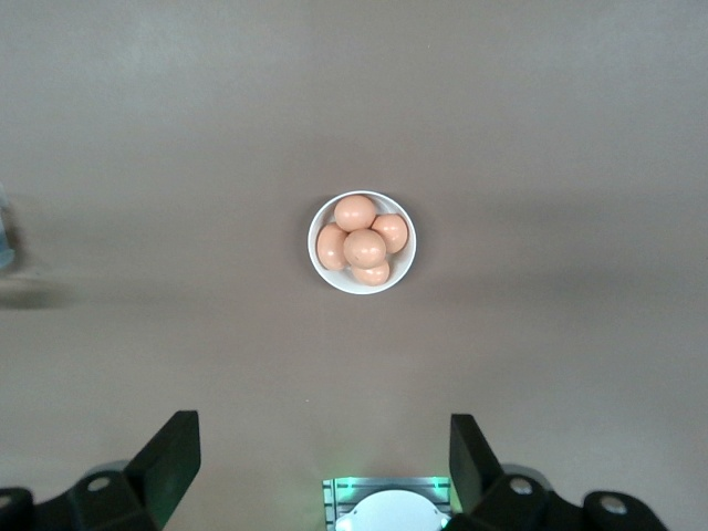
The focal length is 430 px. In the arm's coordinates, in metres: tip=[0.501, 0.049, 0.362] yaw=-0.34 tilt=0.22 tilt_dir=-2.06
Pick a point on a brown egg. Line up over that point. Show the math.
Brown egg: pixel (365, 248)
Spot straight below the gripper: (352, 229)
Gap right in the image: about 0.014 m
Gap up in the image: about -0.015 m
Image right, in the arm's axes = (cos(yaw), sin(yaw)) = (cos(-0.34), sin(-0.34)) = (0.943, -0.333)
Image up, in the arm's axes = (-sin(yaw), cos(yaw)) = (0.333, 0.943)
Move = gap right * image right + gap up * image up = 0.014 * (0.943, -0.333) + (-0.015) * (0.333, 0.943) = (0.008, -0.019) m
Goal = tip + move = (0.501, 0.049) + (0.008, -0.019) = (0.509, 0.030) m
Distance to move = sqrt(0.008^2 + (-0.019)^2) = 0.021 m
Lined up already (within 0.02 m)? 0.021 >= 0.02, so no
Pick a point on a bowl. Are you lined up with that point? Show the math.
Bowl: pixel (343, 279)
Spot straight below the gripper: (352, 229)
Gap right in the image: about -0.011 m
Gap up in the image: about -0.063 m
Image right, in the arm's axes = (cos(yaw), sin(yaw)) = (cos(-0.34), sin(-0.34)) = (0.943, -0.333)
Image up, in the arm's axes = (-sin(yaw), cos(yaw)) = (0.333, 0.943)
Move = gap right * image right + gap up * image up = -0.011 * (0.943, -0.333) + (-0.063) * (0.333, 0.943) = (-0.031, -0.056) m
Goal = tip + move = (0.501, 0.049) + (-0.031, -0.056) = (0.470, -0.007) m
Distance to move = sqrt((-0.031)^2 + (-0.056)^2) = 0.064 m
Lined up (within 0.02 m)? 0.064 >= 0.02, so no
